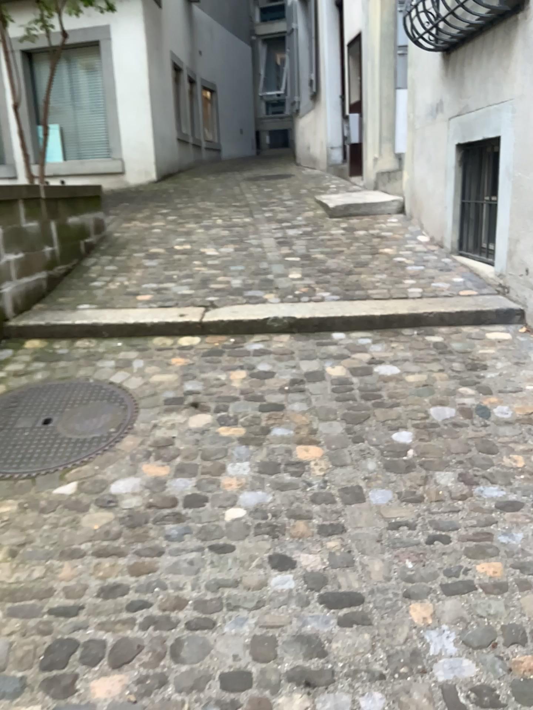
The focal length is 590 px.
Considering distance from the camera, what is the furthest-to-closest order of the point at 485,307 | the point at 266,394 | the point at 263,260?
the point at 263,260 → the point at 485,307 → the point at 266,394

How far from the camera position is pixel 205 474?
214 centimetres

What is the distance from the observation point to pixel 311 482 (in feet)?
6.91

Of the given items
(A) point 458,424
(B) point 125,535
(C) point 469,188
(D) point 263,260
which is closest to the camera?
(B) point 125,535

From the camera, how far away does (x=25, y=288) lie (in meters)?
3.40

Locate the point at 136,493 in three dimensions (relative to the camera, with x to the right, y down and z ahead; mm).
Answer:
(-447, 507, 2057)

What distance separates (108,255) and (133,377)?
189cm

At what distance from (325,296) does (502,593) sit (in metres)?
2.11

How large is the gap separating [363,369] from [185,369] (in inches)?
33.4

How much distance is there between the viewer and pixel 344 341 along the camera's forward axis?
3.10 metres

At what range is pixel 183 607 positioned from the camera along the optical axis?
1646 millimetres

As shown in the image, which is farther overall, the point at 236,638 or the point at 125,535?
the point at 125,535

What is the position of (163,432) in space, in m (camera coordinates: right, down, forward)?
(-0.41, 0.34, 2.38)

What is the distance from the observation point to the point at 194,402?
2.58m

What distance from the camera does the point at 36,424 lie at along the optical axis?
8.13ft

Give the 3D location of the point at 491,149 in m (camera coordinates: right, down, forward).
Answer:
(1.30, -1.13, 3.41)

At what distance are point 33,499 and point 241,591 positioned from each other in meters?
0.82

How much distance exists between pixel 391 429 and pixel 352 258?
2093 mm

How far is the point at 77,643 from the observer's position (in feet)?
5.09

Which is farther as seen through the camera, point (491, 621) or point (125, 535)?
point (125, 535)

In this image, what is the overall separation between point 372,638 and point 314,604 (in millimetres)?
179

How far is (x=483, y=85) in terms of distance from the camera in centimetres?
345
